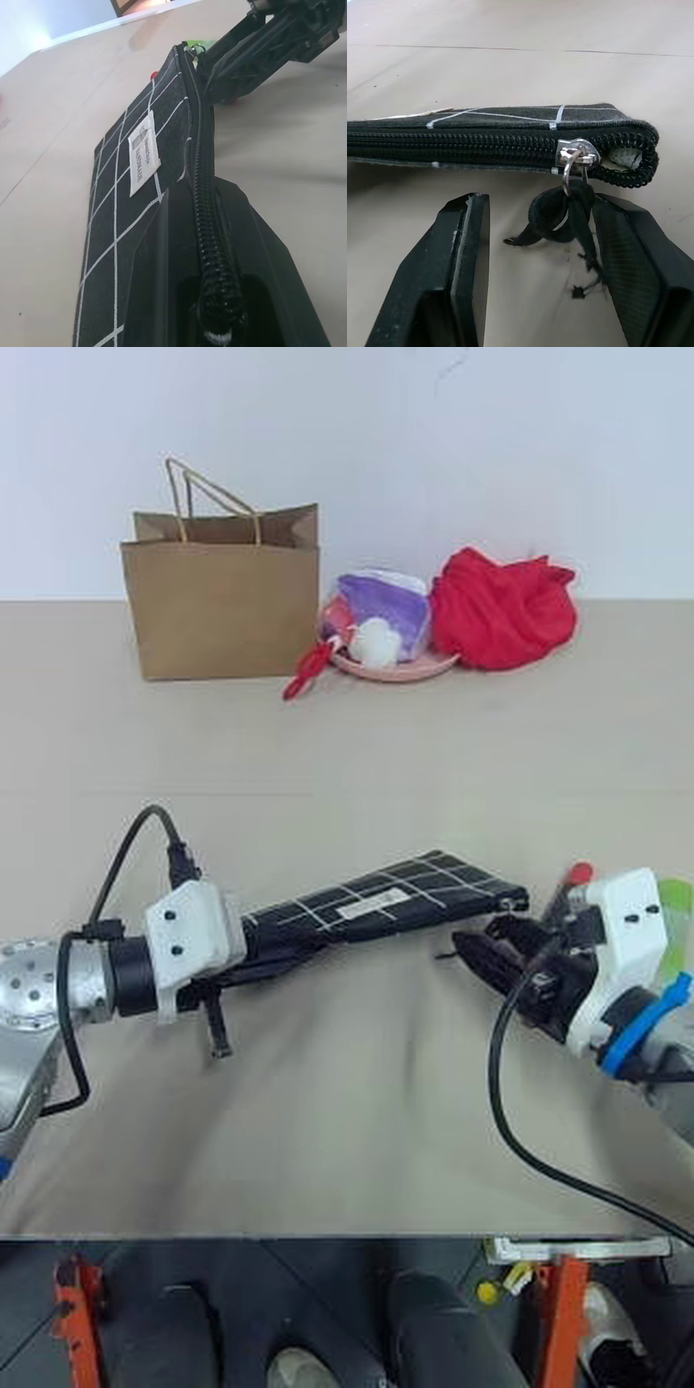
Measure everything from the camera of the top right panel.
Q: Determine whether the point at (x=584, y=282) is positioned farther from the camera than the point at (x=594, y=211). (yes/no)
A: Yes
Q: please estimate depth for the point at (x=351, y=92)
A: 32.1 cm
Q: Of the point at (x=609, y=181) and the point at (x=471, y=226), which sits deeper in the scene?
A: The point at (x=609, y=181)
